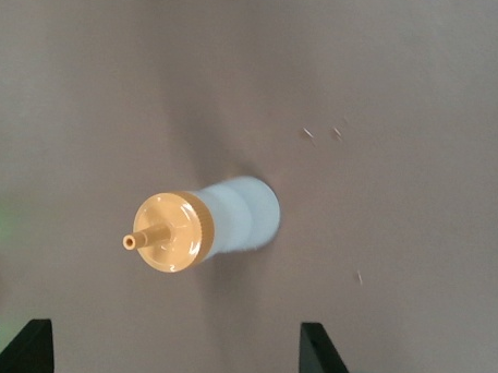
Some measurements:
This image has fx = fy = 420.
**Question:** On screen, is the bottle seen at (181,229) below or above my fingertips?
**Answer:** above

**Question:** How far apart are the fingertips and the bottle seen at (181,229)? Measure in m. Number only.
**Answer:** 0.120

